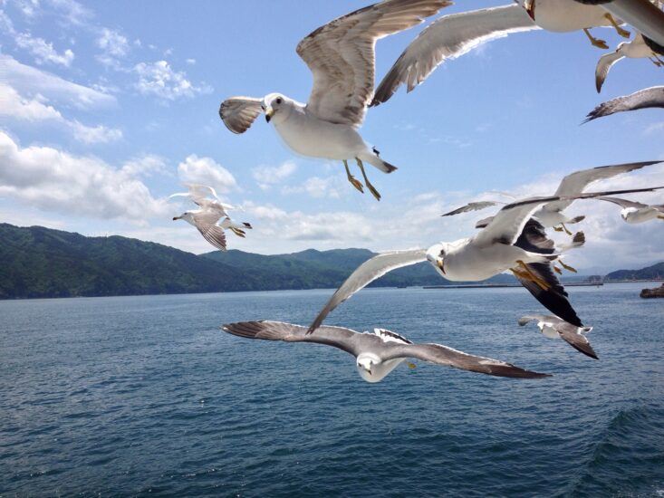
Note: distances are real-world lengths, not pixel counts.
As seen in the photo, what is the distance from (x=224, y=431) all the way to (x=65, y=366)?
39.6 m

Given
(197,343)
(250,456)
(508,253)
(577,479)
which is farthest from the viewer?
(197,343)

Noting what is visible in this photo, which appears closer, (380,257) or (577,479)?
(380,257)

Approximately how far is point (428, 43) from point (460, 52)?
38cm

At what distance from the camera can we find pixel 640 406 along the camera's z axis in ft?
110

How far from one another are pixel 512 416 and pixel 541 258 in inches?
1331

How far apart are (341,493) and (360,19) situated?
2336 cm

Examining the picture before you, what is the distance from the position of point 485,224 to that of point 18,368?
70509mm

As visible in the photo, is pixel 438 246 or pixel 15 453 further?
pixel 15 453

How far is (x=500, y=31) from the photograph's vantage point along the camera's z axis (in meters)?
4.37

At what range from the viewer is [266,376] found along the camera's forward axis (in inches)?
1960

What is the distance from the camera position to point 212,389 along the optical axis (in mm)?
43969

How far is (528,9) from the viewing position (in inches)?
81.4

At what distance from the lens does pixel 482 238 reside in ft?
12.3

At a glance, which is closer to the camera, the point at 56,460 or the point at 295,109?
the point at 295,109

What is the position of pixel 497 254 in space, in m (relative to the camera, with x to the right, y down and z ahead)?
(1.41, 0.05, 3.66)

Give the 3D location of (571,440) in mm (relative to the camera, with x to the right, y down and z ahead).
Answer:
(15180, 12161, 27344)

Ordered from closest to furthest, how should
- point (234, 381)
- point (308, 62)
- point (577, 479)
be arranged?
1. point (308, 62)
2. point (577, 479)
3. point (234, 381)

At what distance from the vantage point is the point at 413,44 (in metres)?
4.48

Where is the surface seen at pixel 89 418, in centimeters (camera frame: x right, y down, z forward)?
(-2020, 1413, 3584)

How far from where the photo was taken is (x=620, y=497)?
2067 centimetres

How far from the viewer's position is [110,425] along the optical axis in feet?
112

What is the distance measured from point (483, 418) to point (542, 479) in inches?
382
